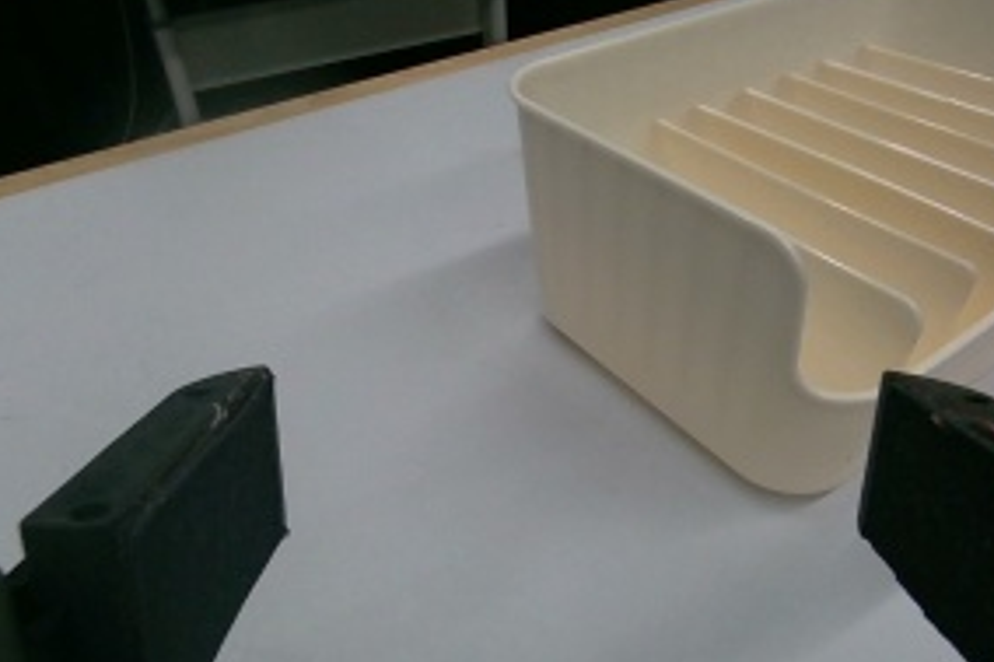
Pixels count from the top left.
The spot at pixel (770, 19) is 8.5 centimetres above the table.
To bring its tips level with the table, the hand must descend 9.9 centimetres.
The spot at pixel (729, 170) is 5.7 centimetres above the table.
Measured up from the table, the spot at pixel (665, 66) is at 7.9 centimetres.
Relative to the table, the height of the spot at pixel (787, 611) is 0.0 centimetres.
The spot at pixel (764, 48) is 7.5 centimetres above the table.
